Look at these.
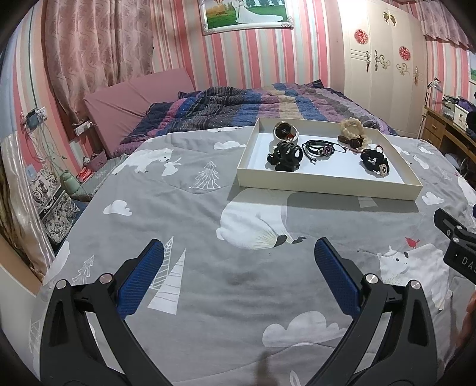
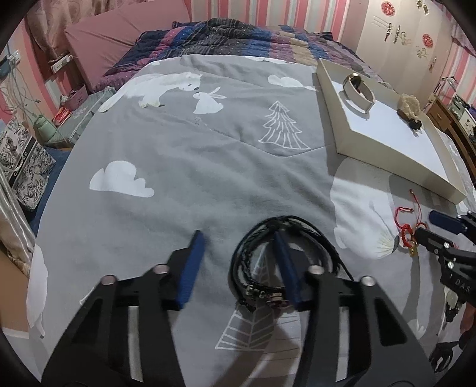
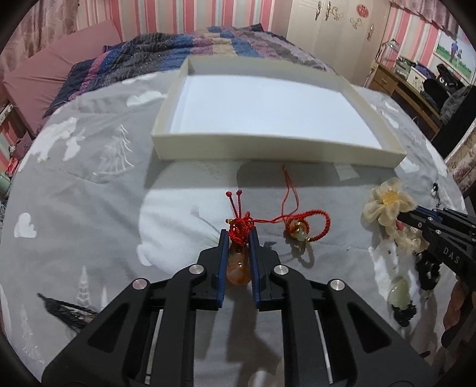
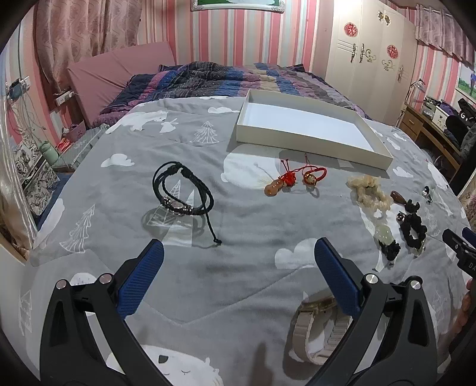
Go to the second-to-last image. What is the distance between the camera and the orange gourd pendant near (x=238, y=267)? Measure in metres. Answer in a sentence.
Along the camera's viewing axis, the orange gourd pendant near (x=238, y=267) is 0.105 meters out.

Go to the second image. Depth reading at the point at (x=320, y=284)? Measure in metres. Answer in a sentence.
The depth of the point at (x=320, y=284) is 0.064 meters.

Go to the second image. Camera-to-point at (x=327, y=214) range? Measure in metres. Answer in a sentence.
From the look of it, the point at (x=327, y=214) is 0.139 meters from the camera.

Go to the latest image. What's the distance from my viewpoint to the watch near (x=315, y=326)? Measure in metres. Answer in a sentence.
The watch near (x=315, y=326) has a depth from the camera of 0.127 meters.

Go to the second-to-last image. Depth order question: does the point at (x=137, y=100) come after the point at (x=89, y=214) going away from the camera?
Yep.

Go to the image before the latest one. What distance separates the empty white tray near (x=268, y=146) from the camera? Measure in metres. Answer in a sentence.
The range from the camera to the empty white tray near (x=268, y=146) is 0.166 meters.

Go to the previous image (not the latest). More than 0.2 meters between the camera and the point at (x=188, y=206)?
Nope.

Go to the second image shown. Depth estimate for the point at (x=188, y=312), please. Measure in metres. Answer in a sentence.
The photo places the point at (x=188, y=312) at a depth of 0.098 meters.

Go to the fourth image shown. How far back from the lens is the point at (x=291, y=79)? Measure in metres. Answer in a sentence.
From the look of it, the point at (x=291, y=79) is 1.646 meters from the camera.

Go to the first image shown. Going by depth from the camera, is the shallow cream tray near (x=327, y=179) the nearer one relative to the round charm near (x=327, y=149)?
Yep.

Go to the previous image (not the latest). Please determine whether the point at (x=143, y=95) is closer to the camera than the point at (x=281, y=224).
Nope.

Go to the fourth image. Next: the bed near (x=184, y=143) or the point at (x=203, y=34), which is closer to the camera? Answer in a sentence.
Between the bed near (x=184, y=143) and the point at (x=203, y=34), the one closer to the camera is the bed near (x=184, y=143).

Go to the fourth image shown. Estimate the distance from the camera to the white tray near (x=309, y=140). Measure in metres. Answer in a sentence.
In camera coordinates, the white tray near (x=309, y=140) has a depth of 0.293 meters.

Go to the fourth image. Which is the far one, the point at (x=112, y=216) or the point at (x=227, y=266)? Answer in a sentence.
Between the point at (x=227, y=266) and the point at (x=112, y=216), the one that lies farther from the camera is the point at (x=112, y=216).

